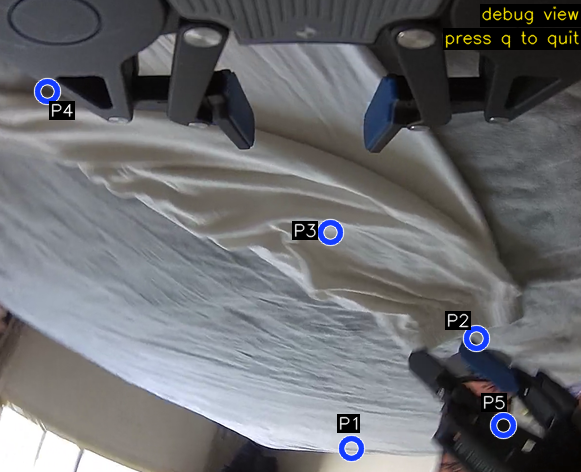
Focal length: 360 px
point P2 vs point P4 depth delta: 12.1 cm
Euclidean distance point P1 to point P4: 144.5 cm
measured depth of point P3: 25.2 cm
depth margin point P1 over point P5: 109.2 cm
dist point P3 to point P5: 16.7 cm
